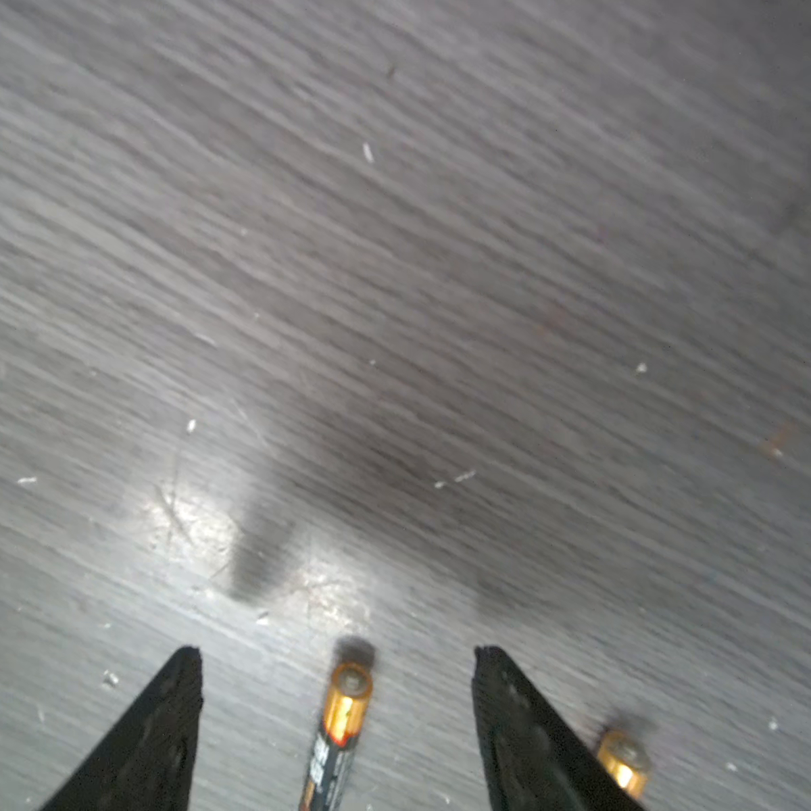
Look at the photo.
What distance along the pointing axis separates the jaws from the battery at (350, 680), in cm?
0.8 cm or so.
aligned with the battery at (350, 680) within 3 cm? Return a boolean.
true
